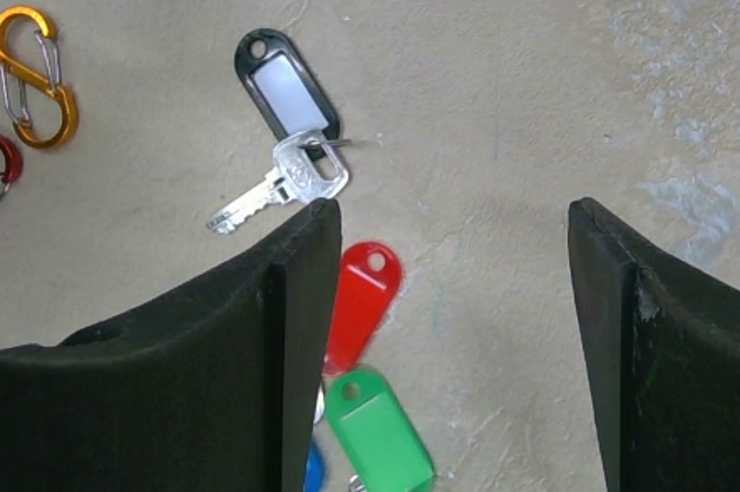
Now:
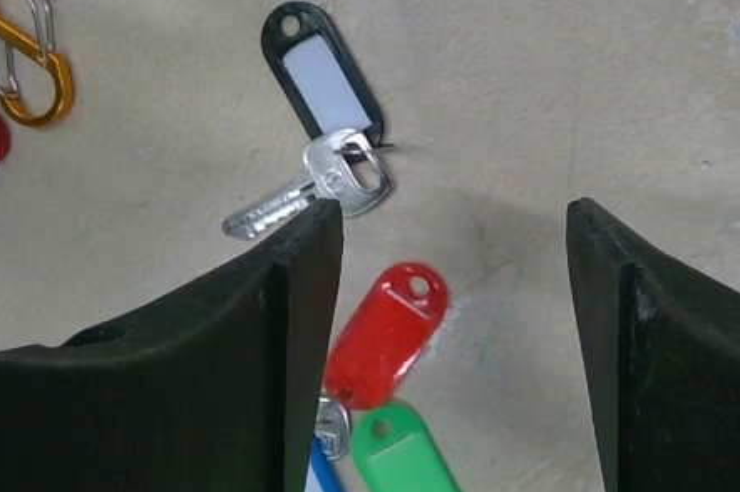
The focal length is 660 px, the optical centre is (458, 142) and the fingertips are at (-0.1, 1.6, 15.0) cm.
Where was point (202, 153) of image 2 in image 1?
[188, 162]
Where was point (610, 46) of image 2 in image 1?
[519, 46]
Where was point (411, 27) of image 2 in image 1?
[357, 43]
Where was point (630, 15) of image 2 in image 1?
[533, 20]
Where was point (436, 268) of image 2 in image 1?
[390, 244]
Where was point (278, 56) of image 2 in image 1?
[249, 74]
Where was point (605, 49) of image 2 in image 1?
[515, 49]
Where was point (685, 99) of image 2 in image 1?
[584, 85]
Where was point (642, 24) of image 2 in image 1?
[543, 26]
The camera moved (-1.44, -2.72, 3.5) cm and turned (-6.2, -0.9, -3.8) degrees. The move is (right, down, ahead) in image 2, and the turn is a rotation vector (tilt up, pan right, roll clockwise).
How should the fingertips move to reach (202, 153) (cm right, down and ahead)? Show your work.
Match in image 1: (188, 162)
Lens distortion: small
With the camera's turn undone = (188, 162) rotated by (6.2, 0.9, 3.8) degrees = (201, 73)
Shift in y = 73 - 153 = -80 px
Pixels from centre = 73 - 142 = -69 px
Depth = (focal length × move down - pixels from centre × move ahead) / shift = (660 × (-2.72) - (-69) × 3.5) / (-80) = (-1795.2 - (-241.5)) / (-80) = -1553.7 / (-80) = 19.4 cm
Right of the camera = (x - centre x) × depth / focal length = (202 - 458) × 19.4 / 660 = -7.5 cm
Down from the camera = (y - centre y) × depth / focal length = (153 - 142) × 19.4 / 660 = 0.3 cm
Offset = (right, down, depth) - fingertips = (-7.5, 0.3, 19.4) - (-0.1, 1.6, 15.0) = (-7.4, -1.3, 4.4) cm
If I closed now, would that point be between the fingertips? no
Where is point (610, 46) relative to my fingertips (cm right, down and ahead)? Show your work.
Match in image 1: (519, 46)
Lens distortion: small
With the camera's turn undone = (519, 46) rotated by (6.2, 0.9, 3.8) degrees = (540, -24)
Shift in x = 540 - 610 = -70 px
Pixels from centre = 540 - 458 = 82 px
Depth = (focal length × move right - pixels from centre × move ahead) / shift = (660 × (-1.44) - 82 × 3.5) / (-70) = (-950.4 - 287) / (-70) = -1237.4 / (-70) = 17.7 cm
Right of the camera = (x - centre x) × depth / focal length = (610 - 458) × 17.7 / 660 = 4.1 cm
Down from the camera = (y - centre y) × depth / focal length = (46 - 142) × 17.7 / 660 = -2.6 cm
Offset = (right, down, depth) - fingertips = (4.1, -2.6, 17.7) - (-0.1, 1.6, 15.0) = (4.2, -4.2, 2.7) cm
If I closed now, would that point be between the fingertips? no
